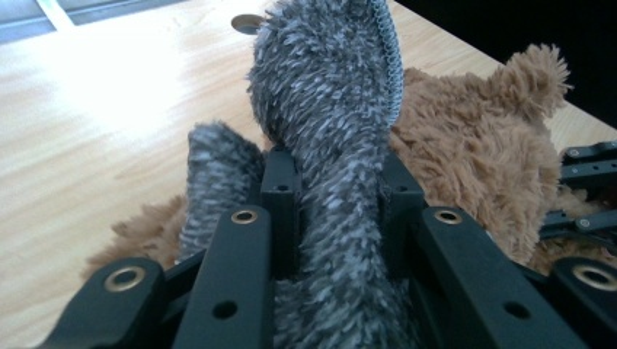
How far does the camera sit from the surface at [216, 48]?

14.2 inches

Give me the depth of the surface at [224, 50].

14.3 inches

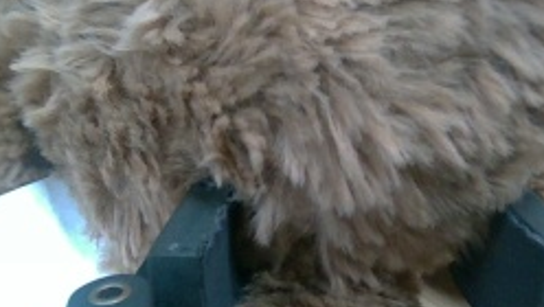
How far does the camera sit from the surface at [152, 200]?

3.5 inches

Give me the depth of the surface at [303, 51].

2.9 inches

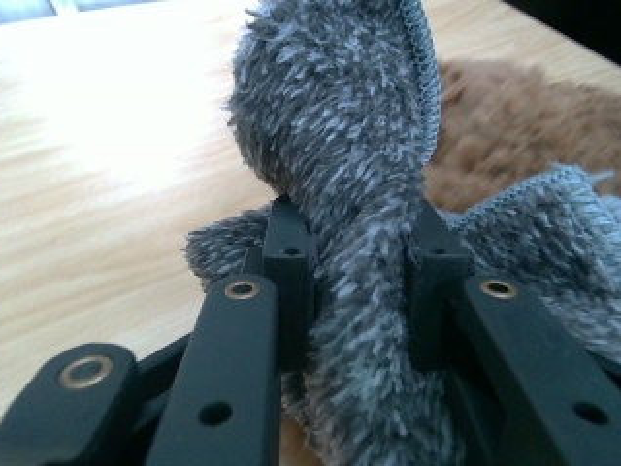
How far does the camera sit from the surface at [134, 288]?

8.6 inches

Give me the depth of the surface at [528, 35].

18.7 inches

